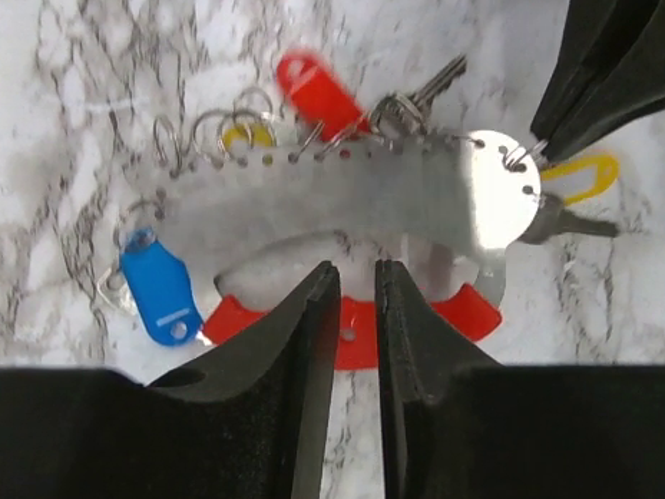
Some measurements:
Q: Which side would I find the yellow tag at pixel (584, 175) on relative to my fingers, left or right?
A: Right
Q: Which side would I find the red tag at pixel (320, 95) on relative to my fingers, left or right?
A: Left
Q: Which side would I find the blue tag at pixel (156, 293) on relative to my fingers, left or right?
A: Left
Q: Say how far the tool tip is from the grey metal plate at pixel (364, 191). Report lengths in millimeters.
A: Around 74 mm
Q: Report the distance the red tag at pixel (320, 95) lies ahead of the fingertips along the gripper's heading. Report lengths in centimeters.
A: Around 10.4 cm
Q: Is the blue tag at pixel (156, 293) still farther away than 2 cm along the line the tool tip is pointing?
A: Yes
